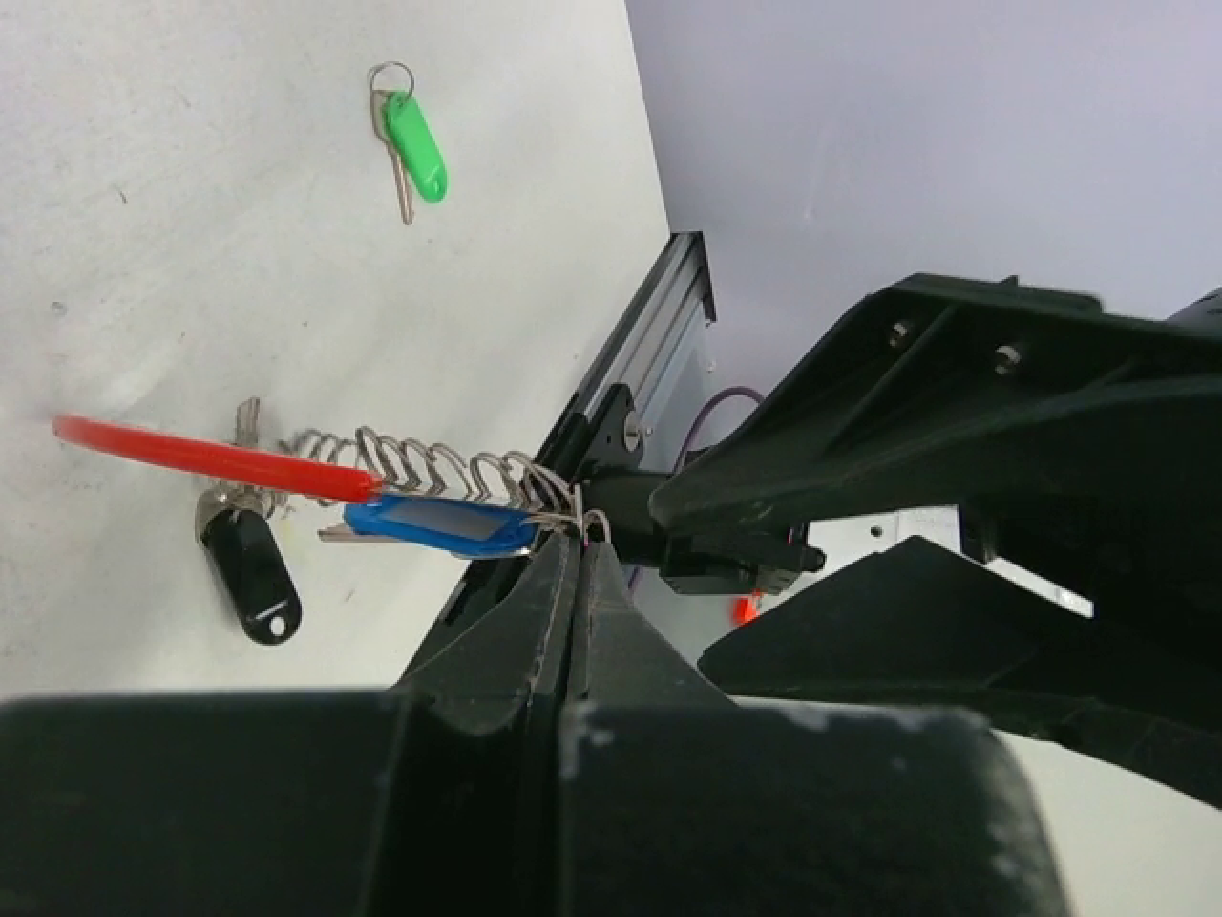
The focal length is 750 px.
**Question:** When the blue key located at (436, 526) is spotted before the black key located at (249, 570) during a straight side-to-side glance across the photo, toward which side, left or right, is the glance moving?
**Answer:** Left.

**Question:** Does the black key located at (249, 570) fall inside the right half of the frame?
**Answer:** No.

